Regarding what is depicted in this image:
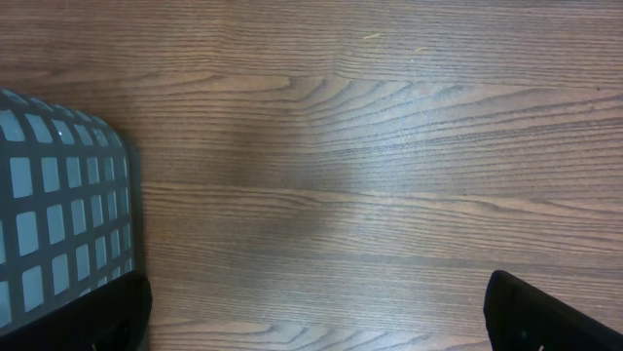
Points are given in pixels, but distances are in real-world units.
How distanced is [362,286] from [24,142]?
332 millimetres

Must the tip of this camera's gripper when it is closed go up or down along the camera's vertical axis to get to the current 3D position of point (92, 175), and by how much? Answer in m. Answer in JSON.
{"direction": "up", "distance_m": 0.034}

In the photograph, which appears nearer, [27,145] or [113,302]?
[113,302]

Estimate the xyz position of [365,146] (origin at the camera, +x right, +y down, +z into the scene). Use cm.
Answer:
(5.9, -3.3, 35.5)

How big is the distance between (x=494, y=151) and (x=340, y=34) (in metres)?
0.21

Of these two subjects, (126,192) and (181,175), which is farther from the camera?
(181,175)

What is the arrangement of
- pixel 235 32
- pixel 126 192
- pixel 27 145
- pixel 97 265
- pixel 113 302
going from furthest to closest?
pixel 235 32 → pixel 126 192 → pixel 97 265 → pixel 27 145 → pixel 113 302

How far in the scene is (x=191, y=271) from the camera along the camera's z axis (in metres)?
0.38

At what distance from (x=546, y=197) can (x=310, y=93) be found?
0.951 feet

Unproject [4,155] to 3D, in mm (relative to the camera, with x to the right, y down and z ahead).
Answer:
(-186, -13, 189)

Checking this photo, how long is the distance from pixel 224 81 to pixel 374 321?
0.33 metres

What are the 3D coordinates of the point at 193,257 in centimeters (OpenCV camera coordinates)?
(-14.3, 9.7, 37.5)

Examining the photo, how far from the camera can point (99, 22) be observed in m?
0.36

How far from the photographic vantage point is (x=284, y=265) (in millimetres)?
370

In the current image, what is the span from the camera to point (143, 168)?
368mm

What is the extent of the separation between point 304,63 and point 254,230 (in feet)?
0.65

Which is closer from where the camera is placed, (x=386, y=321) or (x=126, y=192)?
(x=126, y=192)

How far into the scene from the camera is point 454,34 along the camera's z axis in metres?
0.34

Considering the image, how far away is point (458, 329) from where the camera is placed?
36.8 centimetres

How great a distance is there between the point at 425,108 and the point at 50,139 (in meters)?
0.34

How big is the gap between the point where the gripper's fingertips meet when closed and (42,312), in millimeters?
222

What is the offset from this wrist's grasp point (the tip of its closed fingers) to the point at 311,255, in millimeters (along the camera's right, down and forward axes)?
(-2, 59, 273)

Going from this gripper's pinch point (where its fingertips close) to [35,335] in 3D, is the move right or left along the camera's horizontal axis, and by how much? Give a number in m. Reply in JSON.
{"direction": "left", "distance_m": 0.052}

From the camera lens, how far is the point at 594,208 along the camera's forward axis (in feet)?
1.15

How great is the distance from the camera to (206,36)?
353 mm

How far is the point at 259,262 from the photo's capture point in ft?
1.22

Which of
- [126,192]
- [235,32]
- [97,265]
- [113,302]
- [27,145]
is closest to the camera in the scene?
[113,302]
